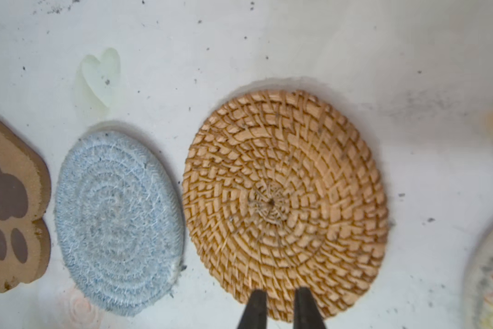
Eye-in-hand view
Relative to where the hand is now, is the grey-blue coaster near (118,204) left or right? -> Left.
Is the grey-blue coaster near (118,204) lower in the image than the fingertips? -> No.
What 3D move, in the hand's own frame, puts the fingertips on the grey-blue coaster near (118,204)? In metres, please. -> Left 0.096 m; down 0.035 m; forward 0.088 m.
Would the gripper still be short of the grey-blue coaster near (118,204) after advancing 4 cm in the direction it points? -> Yes.
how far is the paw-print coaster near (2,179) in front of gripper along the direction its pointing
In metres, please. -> Approx. 0.131 m.
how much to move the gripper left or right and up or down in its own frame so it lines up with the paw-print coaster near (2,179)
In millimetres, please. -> Left 205 mm; down 47 mm.
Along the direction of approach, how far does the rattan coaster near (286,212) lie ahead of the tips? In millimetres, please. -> Approx. 54 mm.
